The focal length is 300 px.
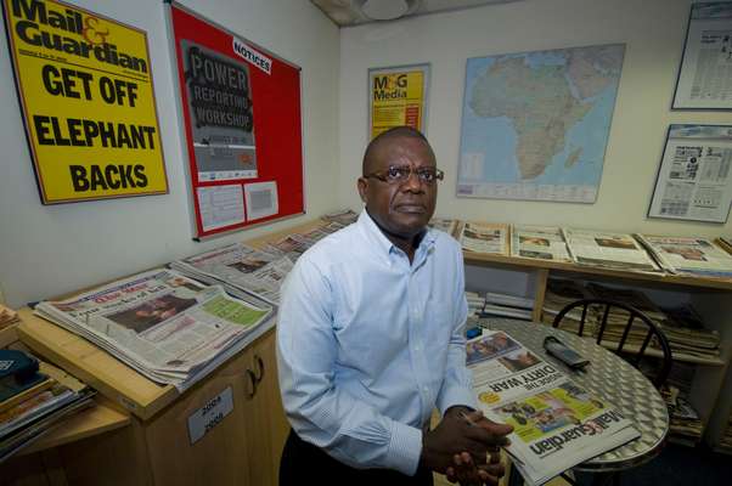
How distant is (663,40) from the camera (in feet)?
5.37

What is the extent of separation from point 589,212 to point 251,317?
2046mm

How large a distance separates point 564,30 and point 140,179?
7.59 ft

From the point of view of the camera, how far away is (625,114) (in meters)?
1.75

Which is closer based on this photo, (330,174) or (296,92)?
(296,92)

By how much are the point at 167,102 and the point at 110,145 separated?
0.28m

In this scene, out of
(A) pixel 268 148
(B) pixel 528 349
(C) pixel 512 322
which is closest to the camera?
(B) pixel 528 349

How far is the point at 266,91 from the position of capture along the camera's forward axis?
160 centimetres

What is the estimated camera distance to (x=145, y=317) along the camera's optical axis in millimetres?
863

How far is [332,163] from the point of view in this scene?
2330mm

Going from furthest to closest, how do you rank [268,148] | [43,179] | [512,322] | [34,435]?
[268,148], [512,322], [43,179], [34,435]

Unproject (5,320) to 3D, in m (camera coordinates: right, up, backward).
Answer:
(-0.87, -0.19, -0.74)

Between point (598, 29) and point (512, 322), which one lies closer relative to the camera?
point (512, 322)

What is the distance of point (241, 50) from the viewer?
1.42 metres

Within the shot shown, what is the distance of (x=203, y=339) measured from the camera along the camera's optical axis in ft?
2.77

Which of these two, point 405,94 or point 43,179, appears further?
point 405,94

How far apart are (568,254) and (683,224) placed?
80 cm

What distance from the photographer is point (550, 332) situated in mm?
1265

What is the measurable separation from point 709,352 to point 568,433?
144 centimetres

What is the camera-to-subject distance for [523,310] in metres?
1.90

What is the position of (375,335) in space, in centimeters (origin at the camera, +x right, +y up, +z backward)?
(2, -23, -75)

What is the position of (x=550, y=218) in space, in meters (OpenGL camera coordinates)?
(1.20, 0.16, -1.99)

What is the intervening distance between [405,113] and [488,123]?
0.56 meters
